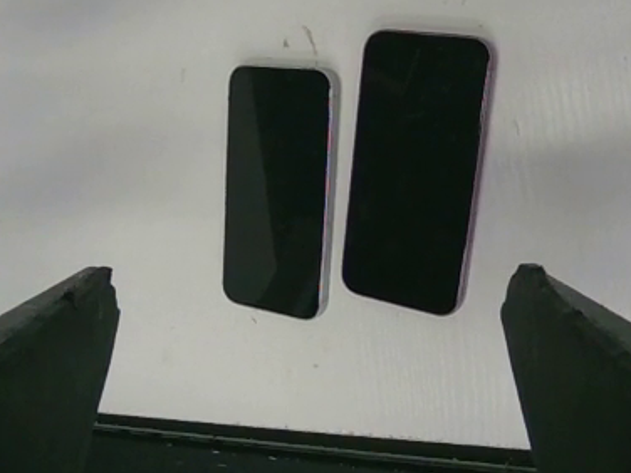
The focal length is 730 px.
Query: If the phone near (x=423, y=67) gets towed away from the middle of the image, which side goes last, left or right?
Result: left
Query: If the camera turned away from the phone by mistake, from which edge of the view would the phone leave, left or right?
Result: right
